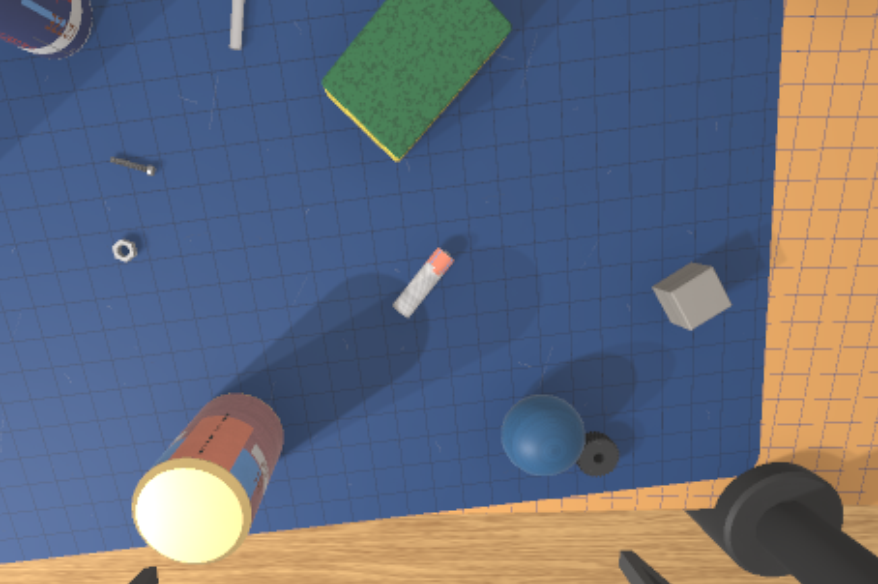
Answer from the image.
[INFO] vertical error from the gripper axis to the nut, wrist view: 5.4 cm up
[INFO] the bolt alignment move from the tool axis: 16.1 cm to the left / 10.8 cm up
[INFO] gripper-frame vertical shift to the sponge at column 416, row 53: 16.6 cm up
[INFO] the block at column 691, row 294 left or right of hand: right
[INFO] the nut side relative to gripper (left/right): left
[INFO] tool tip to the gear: 34.7 cm
